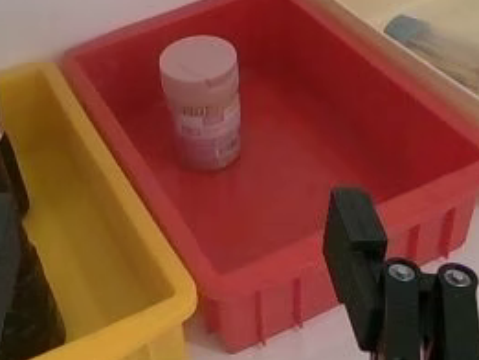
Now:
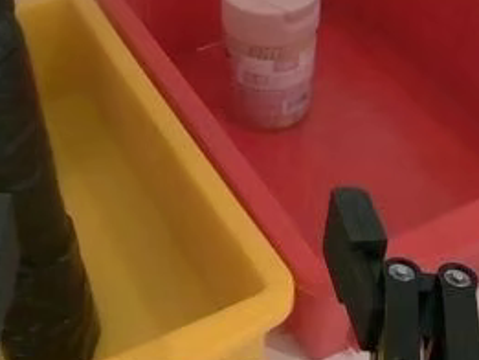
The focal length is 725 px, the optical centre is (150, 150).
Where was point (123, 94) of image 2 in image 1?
[81, 148]
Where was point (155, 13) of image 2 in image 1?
[111, 79]
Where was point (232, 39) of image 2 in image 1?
[170, 100]
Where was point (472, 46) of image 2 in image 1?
[365, 98]
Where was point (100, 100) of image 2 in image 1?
[68, 152]
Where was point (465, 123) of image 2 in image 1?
[365, 160]
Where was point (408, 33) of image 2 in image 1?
[321, 87]
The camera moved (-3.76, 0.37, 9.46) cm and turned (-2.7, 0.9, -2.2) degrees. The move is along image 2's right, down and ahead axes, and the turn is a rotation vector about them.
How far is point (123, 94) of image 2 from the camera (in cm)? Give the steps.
Match in image 1: (81, 148)
Lens distortion: small
Without the rotation = (81, 148) rotated by (2.7, -0.9, 2.2) degrees = (70, 111)
Disparity in x = 70 - 123 = -53 px
Pixels from centre = 70 - 150 = -80 px
Depth = (focal length * move right - pixels from centre * move ahead) / disparity = (725 * (-3.76) - (-80) * 9.46) / (-53) = (-2726 - (-756.8)) / (-53) = -1969.2 / (-53) = 37.2 cm
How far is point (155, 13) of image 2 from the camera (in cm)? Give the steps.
Match in image 1: (111, 79)
Lens distortion: small
Without the rotation = (111, 79) rotated by (2.7, -0.9, 2.2) degrees = (103, 43)
Disparity in x = 103 - 155 = -52 px
Pixels from centre = 103 - 150 = -47 px
Depth = (focal length * move right - pixels from centre * move ahead) / disparity = (725 * (-3.76) - (-47) * 9.46) / (-52) = (-2726 - (-444.62)) / (-52) = -2281.38 / (-52) = 43.9 cm
